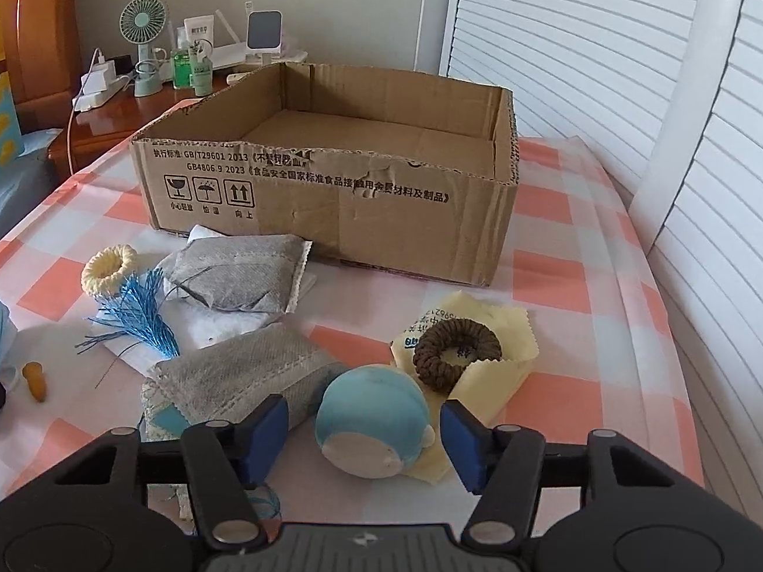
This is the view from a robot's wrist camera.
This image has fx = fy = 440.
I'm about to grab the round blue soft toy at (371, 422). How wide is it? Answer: Around 1.8 inches.
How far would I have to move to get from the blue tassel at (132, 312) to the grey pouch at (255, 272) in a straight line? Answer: Around 3.2 inches.
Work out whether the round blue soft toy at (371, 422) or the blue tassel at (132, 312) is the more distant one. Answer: The blue tassel.
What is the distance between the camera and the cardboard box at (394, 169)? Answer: Around 9.0 inches.
